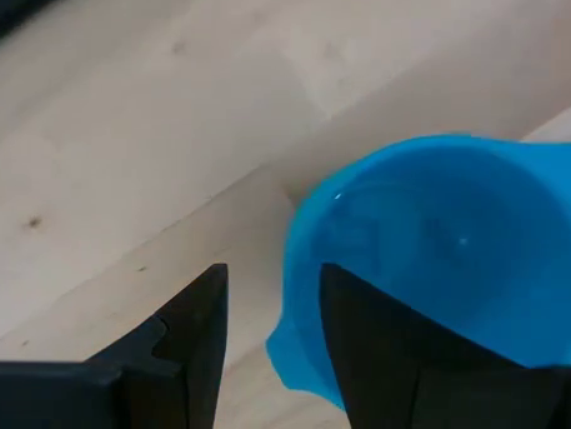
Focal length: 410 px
| gripper move toward the light blue cup at x=476, y=223 | 0.071m to the right, then 0.005m up, then 0.028m forward |
